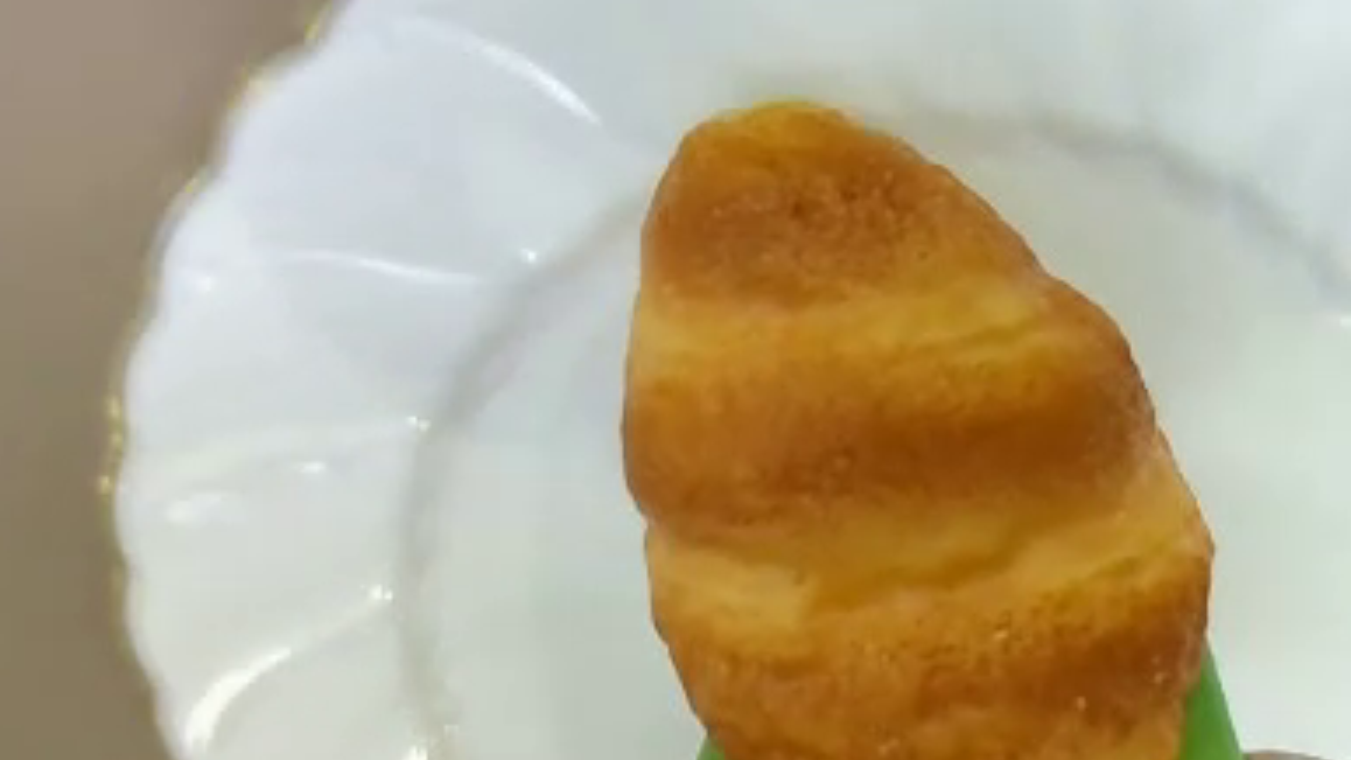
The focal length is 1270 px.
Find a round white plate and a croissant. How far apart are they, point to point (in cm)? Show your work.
Round white plate: at (1335, 166), depth ≈ 12.7 cm
Croissant: at (929, 551), depth ≈ 10.8 cm
Offset in the image plane ≈ 5.7 cm
Depth offset = 12.7 - 10.8 = 1.9 cm
Straight-line distance = √(offset in the image plane² + depth offset²) = √(5.7² + 1.9²) = 6.0 cm
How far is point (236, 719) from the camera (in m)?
0.151
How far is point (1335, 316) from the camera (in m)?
0.135
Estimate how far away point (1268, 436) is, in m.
0.142
